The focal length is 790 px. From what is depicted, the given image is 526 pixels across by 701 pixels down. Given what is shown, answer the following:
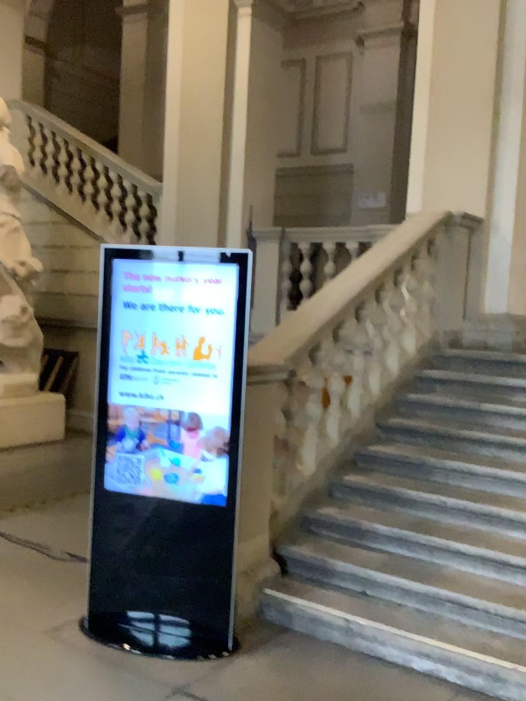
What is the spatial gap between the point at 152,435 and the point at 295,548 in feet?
3.78

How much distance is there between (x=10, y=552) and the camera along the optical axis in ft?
15.2

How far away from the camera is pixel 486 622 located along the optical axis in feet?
11.6

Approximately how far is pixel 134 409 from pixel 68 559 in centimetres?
140

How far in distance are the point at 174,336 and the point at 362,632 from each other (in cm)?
161

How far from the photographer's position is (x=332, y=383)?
4779 mm

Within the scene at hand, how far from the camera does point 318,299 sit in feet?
15.4

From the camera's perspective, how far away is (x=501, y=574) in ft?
12.4

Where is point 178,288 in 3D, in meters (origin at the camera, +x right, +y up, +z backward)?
(-0.39, 0.28, -3.59)

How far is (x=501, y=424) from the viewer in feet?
16.1

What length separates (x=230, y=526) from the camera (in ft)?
11.9

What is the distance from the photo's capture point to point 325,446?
474 cm

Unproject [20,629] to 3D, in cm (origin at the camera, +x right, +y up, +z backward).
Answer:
(-113, -130, -364)

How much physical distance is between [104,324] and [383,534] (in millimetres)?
1876

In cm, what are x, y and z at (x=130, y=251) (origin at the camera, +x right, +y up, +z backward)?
(-62, 46, -369)

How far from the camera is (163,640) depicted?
3.53 metres

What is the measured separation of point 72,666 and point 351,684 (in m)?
1.18
